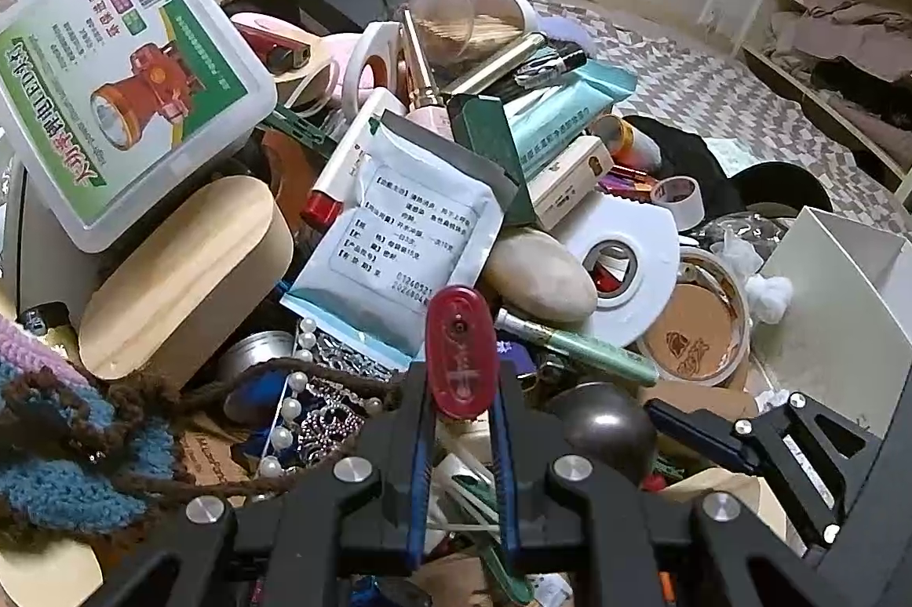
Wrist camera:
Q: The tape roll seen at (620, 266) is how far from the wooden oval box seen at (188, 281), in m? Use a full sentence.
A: The wooden oval box seen at (188, 281) and the tape roll seen at (620, 266) sit about 0.199m from each other.
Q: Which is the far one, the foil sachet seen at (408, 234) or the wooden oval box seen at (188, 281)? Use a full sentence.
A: Comparing how far the foil sachet seen at (408, 234) and the wooden oval box seen at (188, 281) are from the camera, the farther is the foil sachet.
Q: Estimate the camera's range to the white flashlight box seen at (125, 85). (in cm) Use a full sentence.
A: The white flashlight box seen at (125, 85) lies at roughly 12.2cm from the camera.
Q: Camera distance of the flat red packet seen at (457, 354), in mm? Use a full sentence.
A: From the lens, the flat red packet seen at (457, 354) is about 96mm away.
